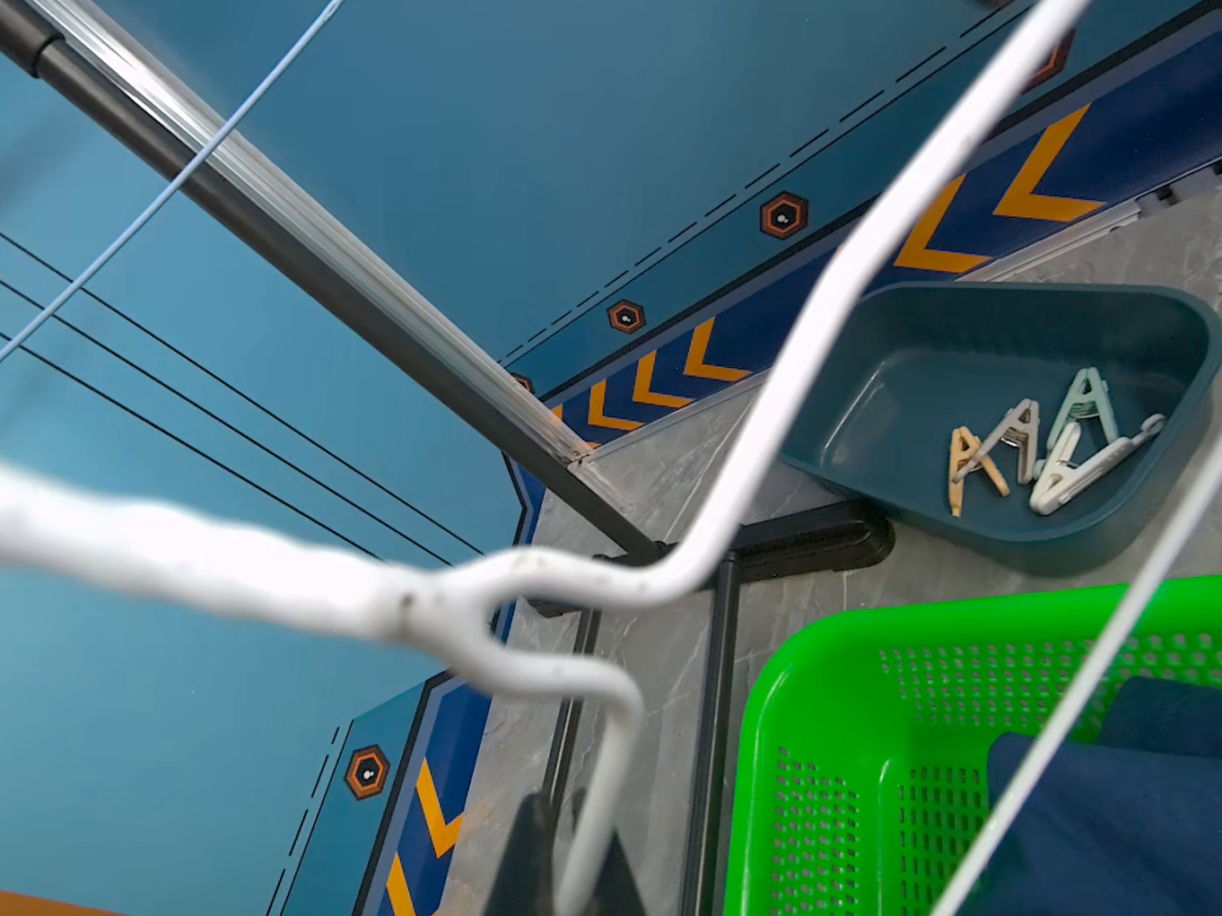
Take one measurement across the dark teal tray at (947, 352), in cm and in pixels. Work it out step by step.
Actual size ~ 17.2 cm
Opposite edges: (952, 540), (1058, 285)
Apparent size = sqrt((1058 - 952)**2 + (540 - 285)**2) = 276 px
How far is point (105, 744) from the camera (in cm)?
46.0
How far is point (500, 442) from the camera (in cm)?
46.5
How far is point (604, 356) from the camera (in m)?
0.762
